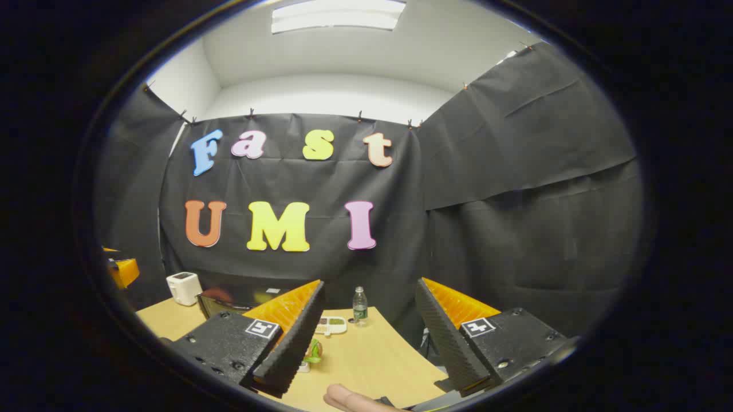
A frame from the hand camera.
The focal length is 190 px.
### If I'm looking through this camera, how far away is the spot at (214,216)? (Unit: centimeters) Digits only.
79.6

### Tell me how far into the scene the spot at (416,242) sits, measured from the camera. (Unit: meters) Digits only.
1.077

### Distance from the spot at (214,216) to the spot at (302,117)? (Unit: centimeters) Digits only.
94.8

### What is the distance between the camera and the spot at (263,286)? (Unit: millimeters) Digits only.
811

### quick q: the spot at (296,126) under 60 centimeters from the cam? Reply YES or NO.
NO

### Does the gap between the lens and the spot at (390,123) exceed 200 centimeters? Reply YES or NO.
NO

